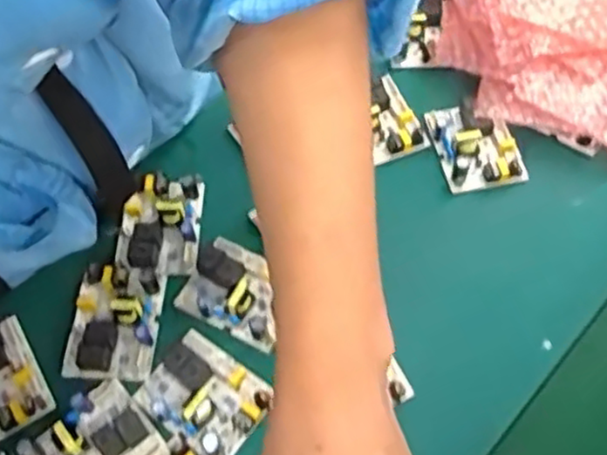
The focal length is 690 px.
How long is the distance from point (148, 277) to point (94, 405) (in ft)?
0.31

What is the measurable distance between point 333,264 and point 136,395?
0.25 m

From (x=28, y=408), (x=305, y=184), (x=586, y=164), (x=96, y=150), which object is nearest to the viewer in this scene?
(x=305, y=184)

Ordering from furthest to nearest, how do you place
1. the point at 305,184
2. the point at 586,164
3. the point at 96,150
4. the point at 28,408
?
the point at 586,164, the point at 28,408, the point at 96,150, the point at 305,184

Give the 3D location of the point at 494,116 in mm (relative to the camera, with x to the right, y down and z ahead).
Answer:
(154, -90, 558)

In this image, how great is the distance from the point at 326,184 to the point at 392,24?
3.16 inches

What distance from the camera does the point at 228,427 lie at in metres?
0.46

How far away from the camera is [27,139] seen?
0.39 meters

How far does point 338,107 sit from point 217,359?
24.3 centimetres

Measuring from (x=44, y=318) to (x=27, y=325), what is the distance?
0.48 inches

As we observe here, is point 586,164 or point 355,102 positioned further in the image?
point 586,164

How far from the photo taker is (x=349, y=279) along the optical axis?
0.29m

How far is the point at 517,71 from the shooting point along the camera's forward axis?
1.848ft

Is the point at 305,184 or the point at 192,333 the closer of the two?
the point at 305,184

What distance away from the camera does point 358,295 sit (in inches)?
11.33

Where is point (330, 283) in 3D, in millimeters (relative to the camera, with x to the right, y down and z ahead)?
(11, 23, 281)

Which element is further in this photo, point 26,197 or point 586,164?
point 586,164

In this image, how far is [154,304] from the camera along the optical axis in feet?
1.65

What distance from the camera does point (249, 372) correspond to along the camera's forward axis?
47.3 centimetres

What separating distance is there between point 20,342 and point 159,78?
8.36 inches

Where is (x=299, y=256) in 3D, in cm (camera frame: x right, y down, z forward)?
(-0.2, 1.2, 28.5)

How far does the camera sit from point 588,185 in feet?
1.82

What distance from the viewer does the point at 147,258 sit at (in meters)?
0.52
